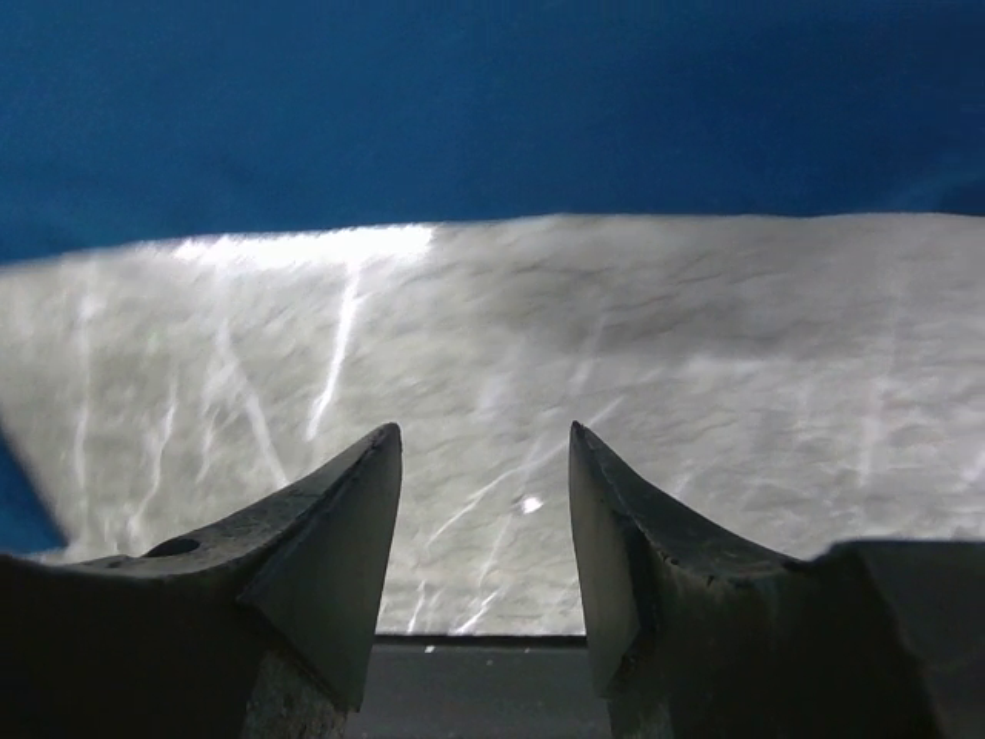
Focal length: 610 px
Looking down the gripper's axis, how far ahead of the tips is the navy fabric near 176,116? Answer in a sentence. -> Only counting the approach direction, the navy fabric near 176,116 is forward of the fingertip plane by 7.4 centimetres.
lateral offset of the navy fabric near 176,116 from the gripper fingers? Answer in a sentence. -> I need to move sideways to line up with the navy fabric near 176,116, and the move is 8.5 centimetres to the left.
